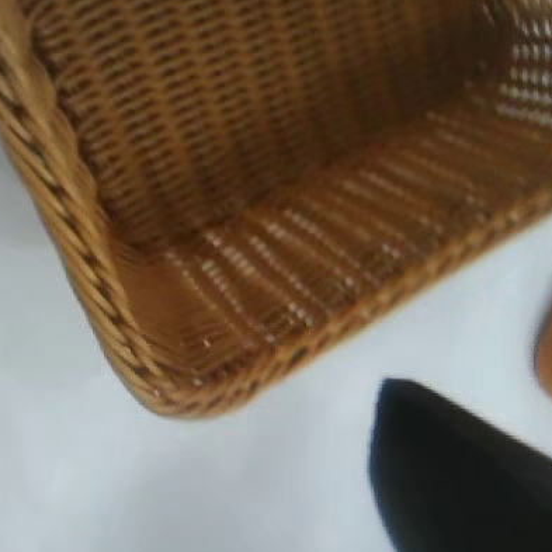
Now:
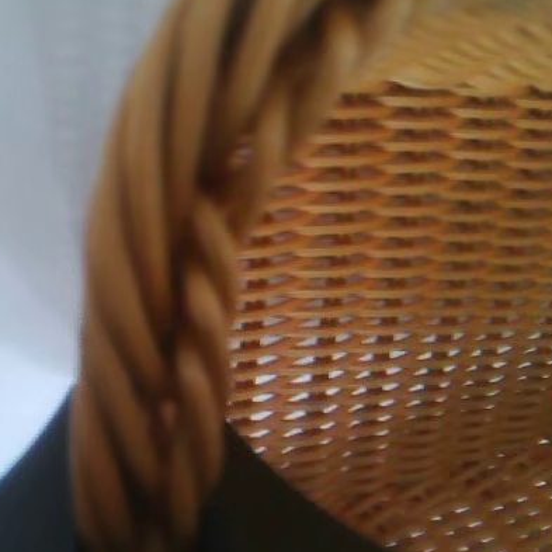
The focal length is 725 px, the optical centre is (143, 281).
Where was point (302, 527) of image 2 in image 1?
on the gripper
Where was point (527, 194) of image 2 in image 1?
out of view
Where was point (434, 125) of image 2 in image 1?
out of view
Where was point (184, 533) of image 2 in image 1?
on the gripper
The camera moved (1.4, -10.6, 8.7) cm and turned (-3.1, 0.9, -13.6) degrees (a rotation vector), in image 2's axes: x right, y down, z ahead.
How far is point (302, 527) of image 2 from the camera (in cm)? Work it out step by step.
In image 1: it moves with the camera, so can't triangulate
Depth by eye: about 7.5 cm
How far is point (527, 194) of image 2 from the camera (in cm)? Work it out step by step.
In image 1: out of view, so can't triangulate
Depth by eye: about 17.9 cm
